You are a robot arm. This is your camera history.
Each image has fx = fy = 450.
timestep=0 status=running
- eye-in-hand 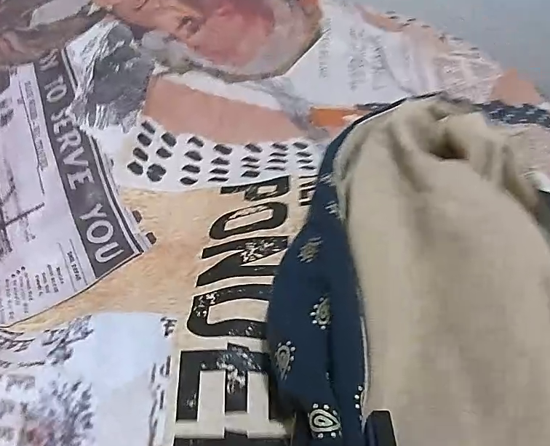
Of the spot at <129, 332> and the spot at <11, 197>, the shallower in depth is the spot at <129, 332>.
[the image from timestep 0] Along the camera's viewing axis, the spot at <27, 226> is 23.3 cm out.
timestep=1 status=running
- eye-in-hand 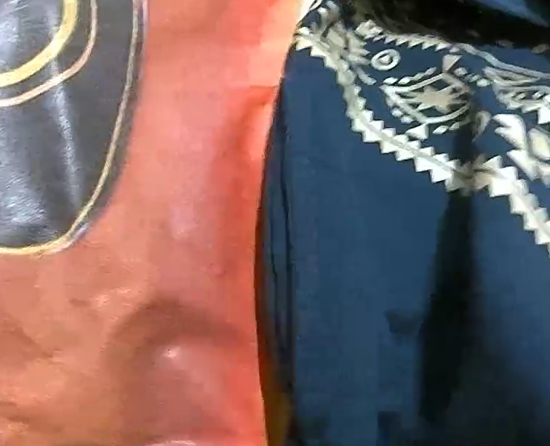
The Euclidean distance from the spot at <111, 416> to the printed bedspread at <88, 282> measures 3.4 cm.
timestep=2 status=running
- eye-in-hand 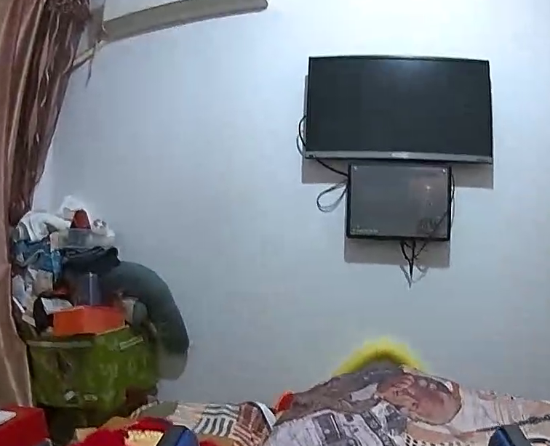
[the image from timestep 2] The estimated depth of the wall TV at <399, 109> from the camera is 169.4 cm.
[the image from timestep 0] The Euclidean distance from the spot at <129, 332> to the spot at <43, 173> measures 14.2 cm.
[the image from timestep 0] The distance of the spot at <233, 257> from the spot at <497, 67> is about 36.3 cm.
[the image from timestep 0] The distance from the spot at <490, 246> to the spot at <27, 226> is 23.8 cm.
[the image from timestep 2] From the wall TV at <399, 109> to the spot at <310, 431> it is 130.3 cm.
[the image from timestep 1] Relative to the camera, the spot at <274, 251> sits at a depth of 11.3 cm.
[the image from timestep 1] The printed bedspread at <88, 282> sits 10.4 cm from the camera.
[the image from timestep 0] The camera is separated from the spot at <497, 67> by 40.4 cm.
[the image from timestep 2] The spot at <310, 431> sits 82.6 cm from the camera.
